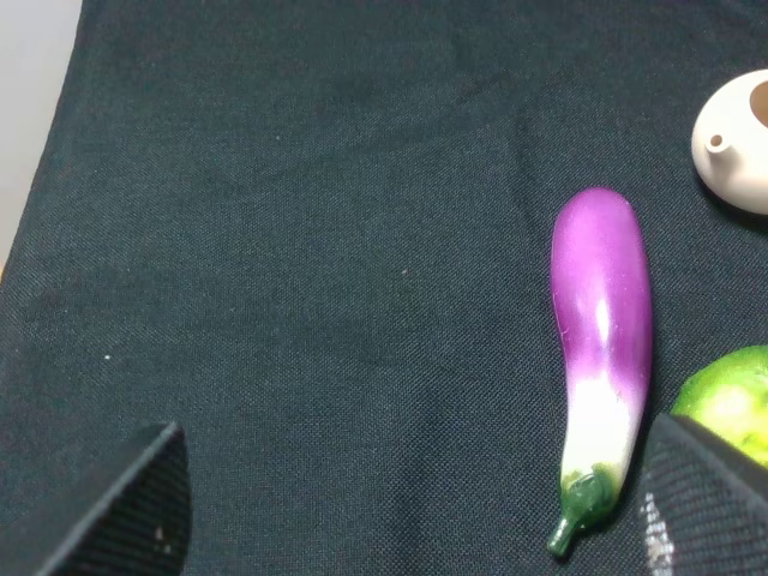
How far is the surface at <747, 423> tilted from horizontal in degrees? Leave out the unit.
22

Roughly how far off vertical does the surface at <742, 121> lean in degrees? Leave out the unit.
73

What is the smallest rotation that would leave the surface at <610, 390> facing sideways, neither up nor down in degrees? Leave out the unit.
77

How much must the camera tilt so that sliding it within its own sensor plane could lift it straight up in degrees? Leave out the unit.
59

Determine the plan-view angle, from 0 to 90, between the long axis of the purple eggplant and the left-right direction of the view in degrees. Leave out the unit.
84

